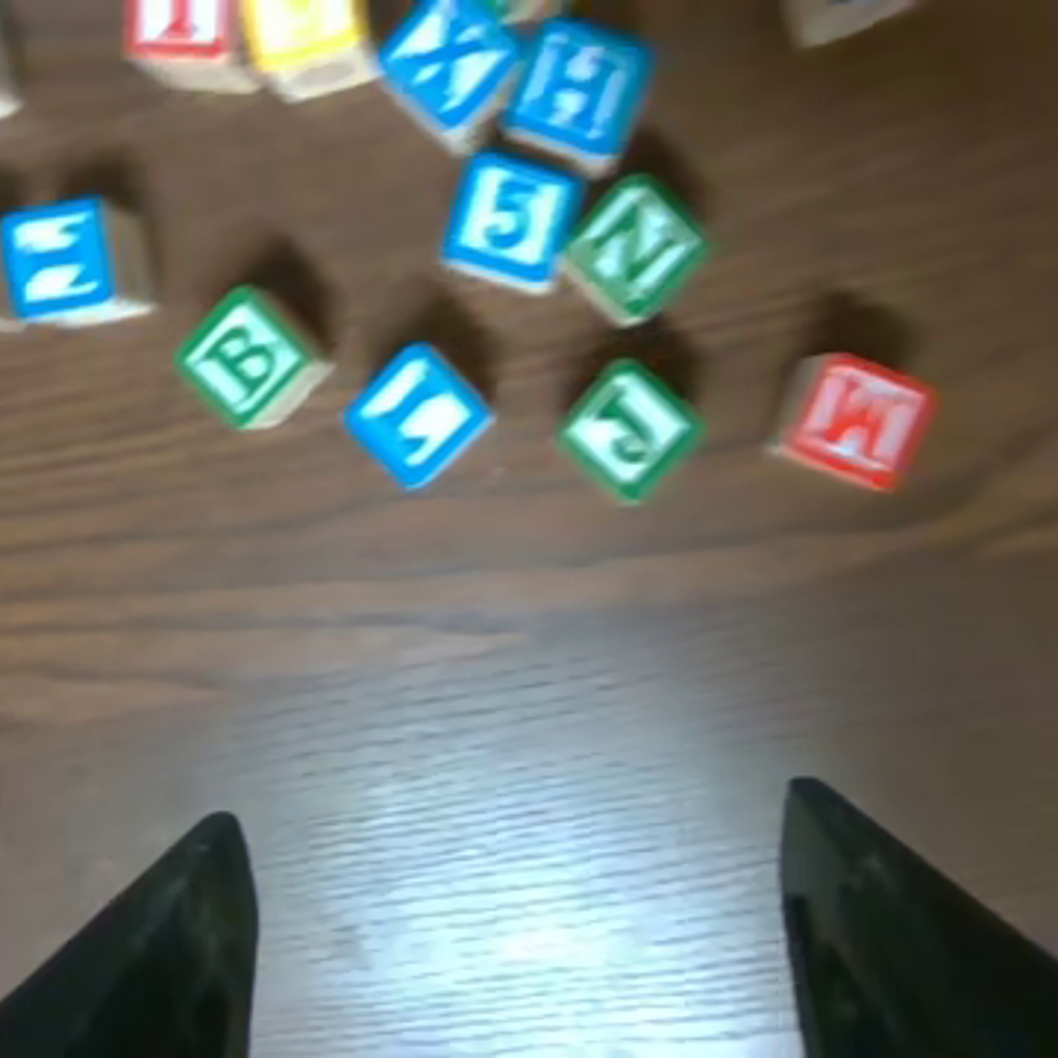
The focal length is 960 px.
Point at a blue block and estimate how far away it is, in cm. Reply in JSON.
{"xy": [421, 415], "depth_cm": 27.0}
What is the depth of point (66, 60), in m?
0.297
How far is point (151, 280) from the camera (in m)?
0.303
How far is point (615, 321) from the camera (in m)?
0.291
